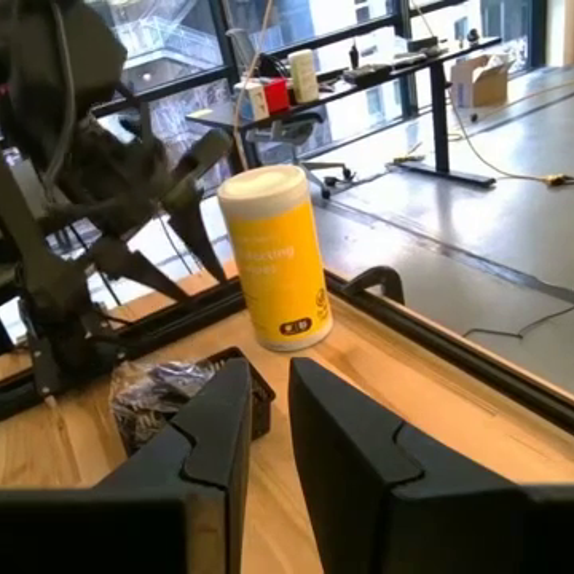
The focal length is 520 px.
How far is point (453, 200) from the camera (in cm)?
295.3
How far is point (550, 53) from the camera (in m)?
4.571
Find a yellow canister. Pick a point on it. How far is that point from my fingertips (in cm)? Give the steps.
Where the fingertips would meet: at (277, 375), depth ≈ 10.9 cm
Yellow canister: at (265, 196), depth ≈ 56.7 cm
Forward = object depth - fingertip depth = 56.7 - 10.9 = 45.8 cm
Right of the fingertips ≈ 3.1 cm
Down from the fingertips ≈ -11.7 cm
Distance = √(forward² + right² + down²) = √(45.8² + 3.1² + (-11.7)²) = 47.4 cm
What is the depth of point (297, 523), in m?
0.443
